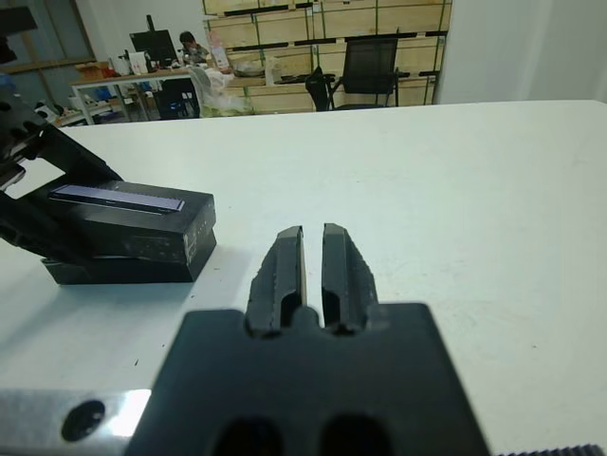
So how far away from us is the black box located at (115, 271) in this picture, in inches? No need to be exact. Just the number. 8
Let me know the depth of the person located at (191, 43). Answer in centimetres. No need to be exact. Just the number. 309
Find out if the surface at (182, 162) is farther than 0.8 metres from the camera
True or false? false
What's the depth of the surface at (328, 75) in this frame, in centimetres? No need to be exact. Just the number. 214
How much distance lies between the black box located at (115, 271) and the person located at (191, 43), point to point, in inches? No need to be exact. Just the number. 151
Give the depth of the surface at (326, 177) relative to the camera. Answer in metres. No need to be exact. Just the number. 0.34
